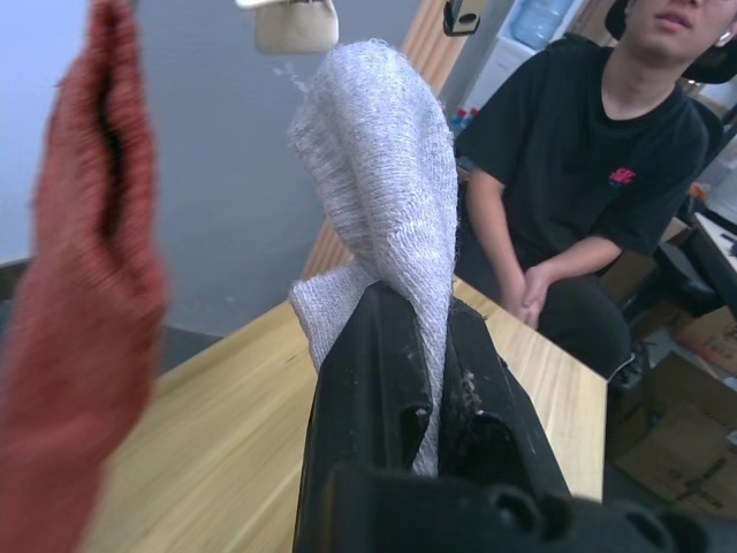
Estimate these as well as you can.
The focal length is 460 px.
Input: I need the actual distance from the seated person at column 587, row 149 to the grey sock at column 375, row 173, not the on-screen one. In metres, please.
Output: 0.950
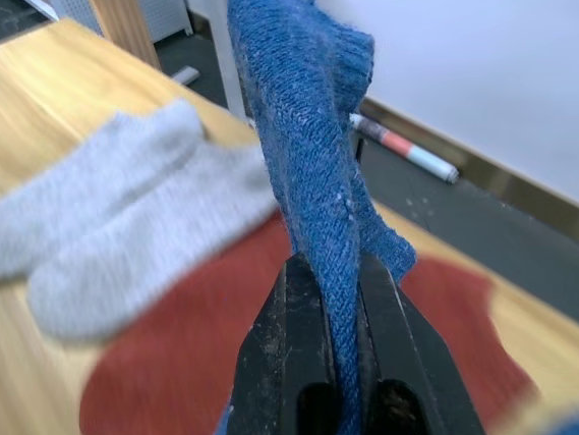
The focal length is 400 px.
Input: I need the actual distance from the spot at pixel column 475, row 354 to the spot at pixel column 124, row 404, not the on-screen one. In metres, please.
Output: 0.175
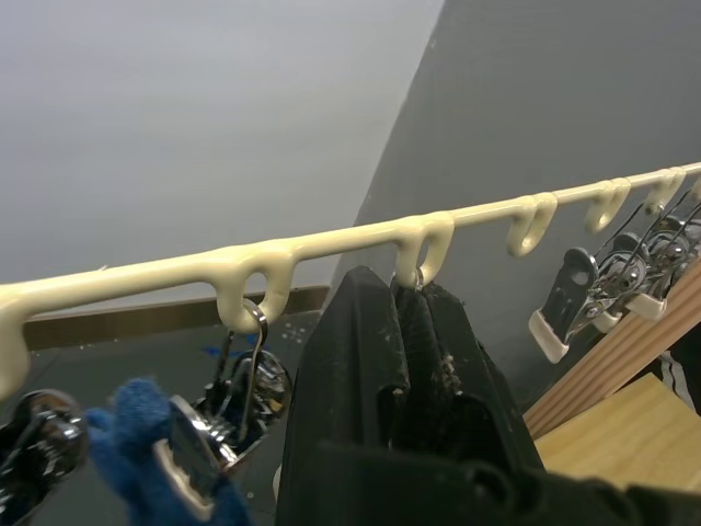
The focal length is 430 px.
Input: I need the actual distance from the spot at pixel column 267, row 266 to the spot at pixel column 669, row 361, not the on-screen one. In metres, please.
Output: 0.495
